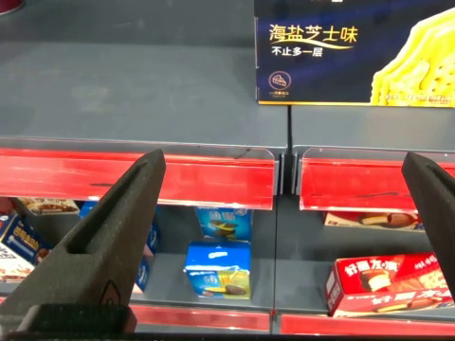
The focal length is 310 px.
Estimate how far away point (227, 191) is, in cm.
24.3
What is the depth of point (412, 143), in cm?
23.2
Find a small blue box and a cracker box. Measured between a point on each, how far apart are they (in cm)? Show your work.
Small blue box: at (218, 270), depth ≈ 45.9 cm
Cracker box: at (379, 52), depth ≈ 22.1 cm
Difference in the image plane ≈ 27.8 cm
Depth difference = 45.9 - 22.1 = 23.8 cm
Distance = sqrt(difference in the image plane^2 + depth difference^2) = sqrt(27.8^2 + 23.8^2) = 36.6 cm
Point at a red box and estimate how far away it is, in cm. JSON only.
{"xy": [389, 284], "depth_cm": 46.3}
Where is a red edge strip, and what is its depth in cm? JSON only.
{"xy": [190, 180], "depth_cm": 24.0}
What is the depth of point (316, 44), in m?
0.219
